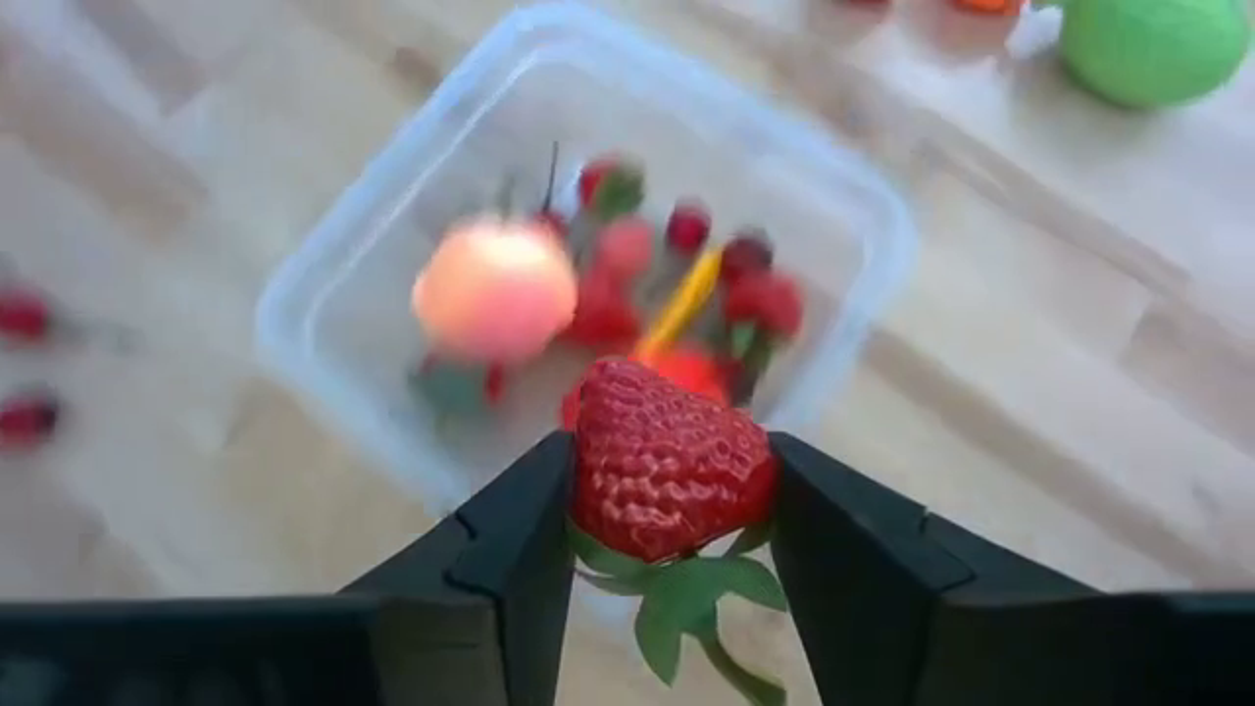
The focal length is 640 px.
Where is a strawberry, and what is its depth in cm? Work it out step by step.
Location: (673, 452)
Endpoints: (577, 453), (775, 478)
Size in the image = √((775 − 577)² + (478 − 453)²) = 200 px
Real size ≈ 3.1 cm
Distance from the camera = focal length × real size ÷ size in the image = 640 × 3.1 ÷ 200 = 9.9 cm
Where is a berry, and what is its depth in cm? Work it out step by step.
Location: (691, 216)
Endpoints: (689, 201), (689, 253)
Size in the image = 253 − 201 = 52 px
Real size ≈ 2.3 cm
Distance from the camera = focal length × real size ÷ size in the image = 640 × 2.3 ÷ 52 = 28.3 cm
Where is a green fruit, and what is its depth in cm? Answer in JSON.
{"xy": [1152, 50], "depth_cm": 26.4}
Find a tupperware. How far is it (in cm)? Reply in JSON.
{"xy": [563, 79], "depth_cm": 30.7}
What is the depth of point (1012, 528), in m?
0.248
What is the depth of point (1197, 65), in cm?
26.2
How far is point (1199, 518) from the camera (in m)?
0.247
